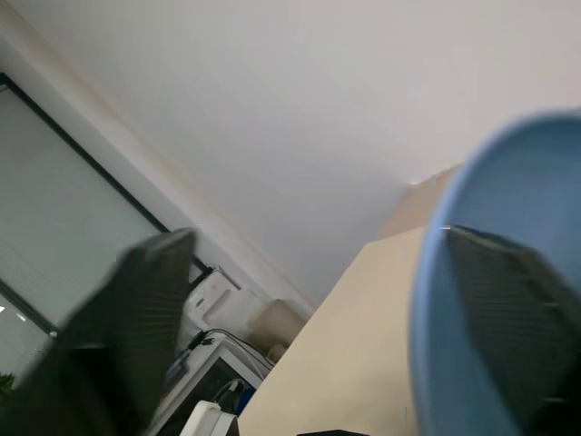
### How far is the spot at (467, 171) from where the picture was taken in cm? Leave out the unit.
11.0

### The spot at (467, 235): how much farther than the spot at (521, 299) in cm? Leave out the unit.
2.2

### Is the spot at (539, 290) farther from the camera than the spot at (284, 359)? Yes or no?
No.

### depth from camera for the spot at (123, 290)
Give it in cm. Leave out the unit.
6.6

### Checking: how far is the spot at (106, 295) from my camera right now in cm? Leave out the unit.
6.5

